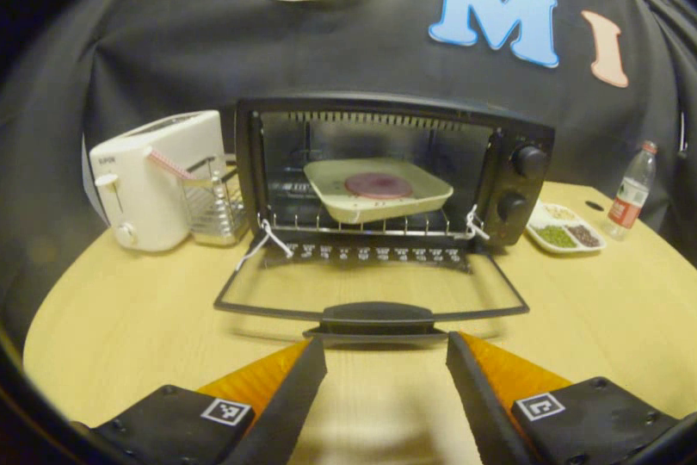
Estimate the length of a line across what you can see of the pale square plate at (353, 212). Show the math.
Real size ≈ 15.7 cm
Edges: (316, 193), (451, 187)
Apparent size = √((451 − 316)² + (193 − 187)²) = 135 px
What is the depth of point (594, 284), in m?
0.294
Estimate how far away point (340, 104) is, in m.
0.238
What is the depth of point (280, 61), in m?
0.465
